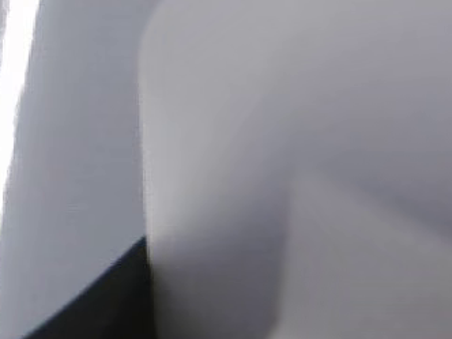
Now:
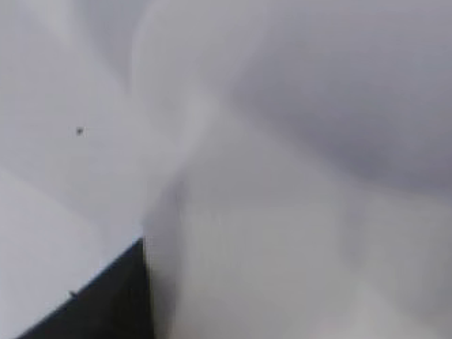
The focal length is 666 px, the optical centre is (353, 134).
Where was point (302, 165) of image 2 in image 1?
out of view
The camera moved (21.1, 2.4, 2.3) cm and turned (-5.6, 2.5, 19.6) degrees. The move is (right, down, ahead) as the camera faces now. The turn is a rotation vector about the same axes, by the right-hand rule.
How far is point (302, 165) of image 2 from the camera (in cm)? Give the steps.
In image 1: out of view, so can't triangulate
Depth: about 9.3 cm
